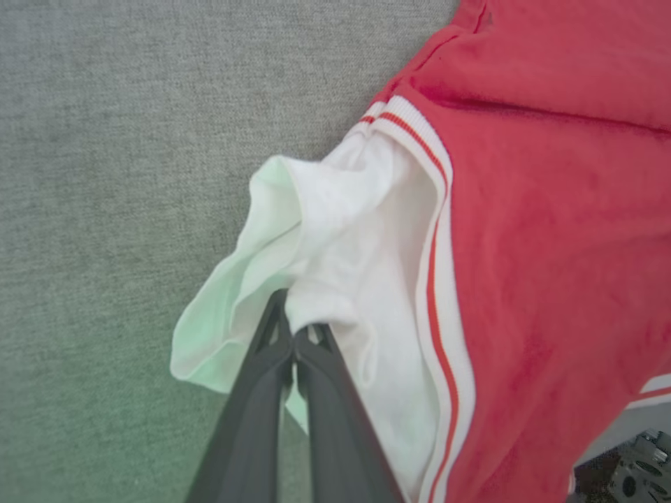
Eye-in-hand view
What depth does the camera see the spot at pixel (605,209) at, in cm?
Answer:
15.2 centimeters
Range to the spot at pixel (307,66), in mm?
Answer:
120 millimeters
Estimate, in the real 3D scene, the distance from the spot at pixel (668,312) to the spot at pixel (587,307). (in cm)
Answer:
4.5 centimeters
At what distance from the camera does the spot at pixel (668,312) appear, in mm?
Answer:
158 millimeters
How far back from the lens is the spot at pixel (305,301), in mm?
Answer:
86 millimeters
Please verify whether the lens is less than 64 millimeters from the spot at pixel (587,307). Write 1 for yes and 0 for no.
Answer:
0
